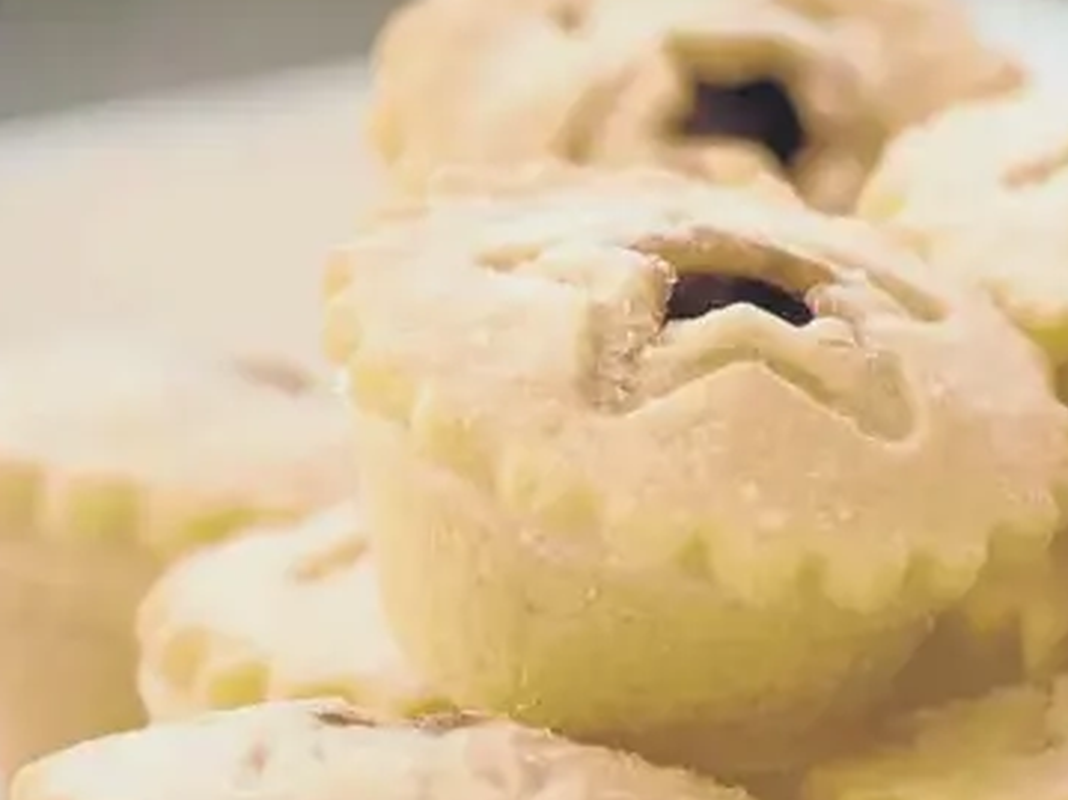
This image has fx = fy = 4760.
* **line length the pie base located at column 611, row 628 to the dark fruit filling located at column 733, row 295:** 0.035 m
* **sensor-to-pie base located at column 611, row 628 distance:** 0.405 m
